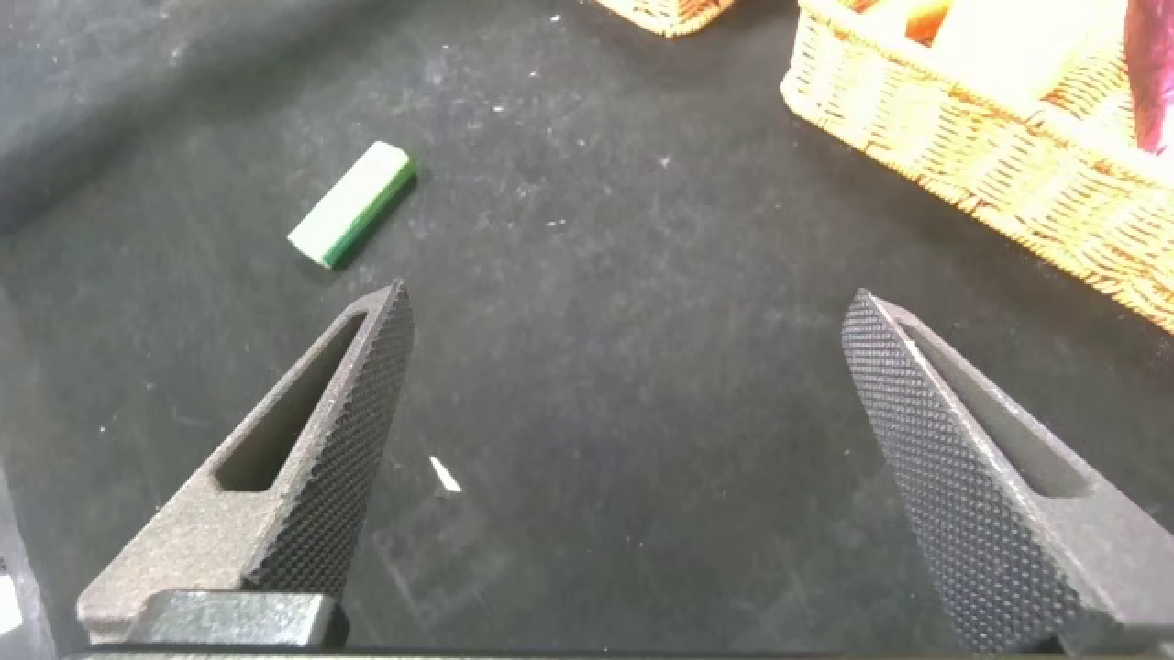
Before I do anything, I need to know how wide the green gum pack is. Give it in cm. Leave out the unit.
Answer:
3.3
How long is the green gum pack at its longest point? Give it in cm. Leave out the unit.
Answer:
8.4
